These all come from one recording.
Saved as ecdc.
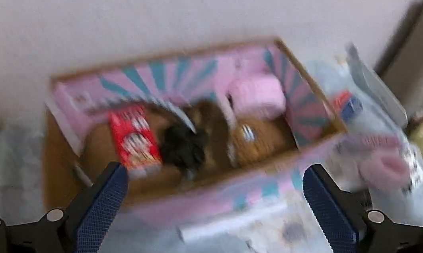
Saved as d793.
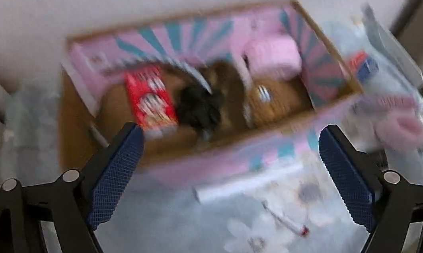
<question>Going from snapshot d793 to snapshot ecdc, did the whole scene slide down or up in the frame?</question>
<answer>Down</answer>
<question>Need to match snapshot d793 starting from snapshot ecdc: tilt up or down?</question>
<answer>Down</answer>
